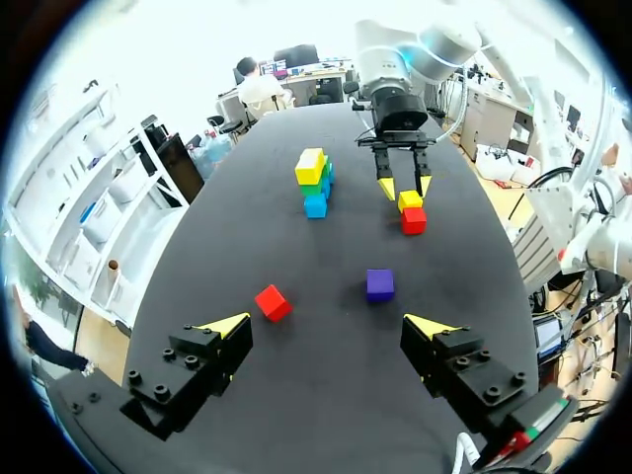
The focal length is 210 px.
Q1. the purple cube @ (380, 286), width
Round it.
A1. ~0.03 metres.

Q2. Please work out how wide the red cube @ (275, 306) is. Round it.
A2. ~0.04 metres.

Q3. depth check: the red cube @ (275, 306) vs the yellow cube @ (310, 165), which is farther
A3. The yellow cube.

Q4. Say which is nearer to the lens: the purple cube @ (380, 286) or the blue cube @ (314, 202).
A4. The purple cube.

